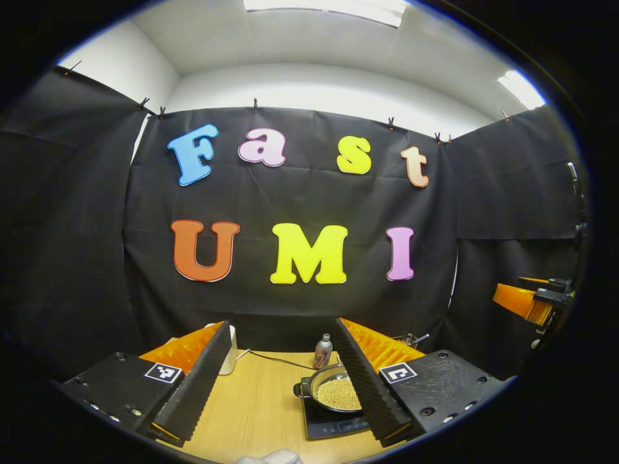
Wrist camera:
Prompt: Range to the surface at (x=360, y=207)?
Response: approx. 72.6 cm

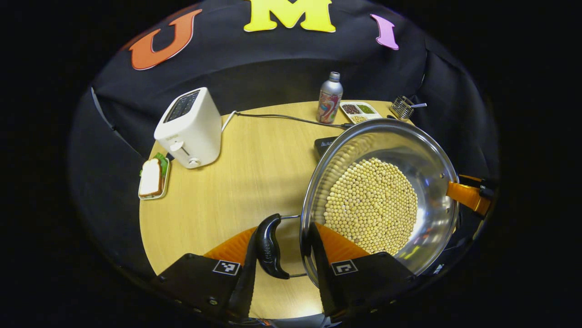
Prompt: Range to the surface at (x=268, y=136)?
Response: approx. 27.0 cm

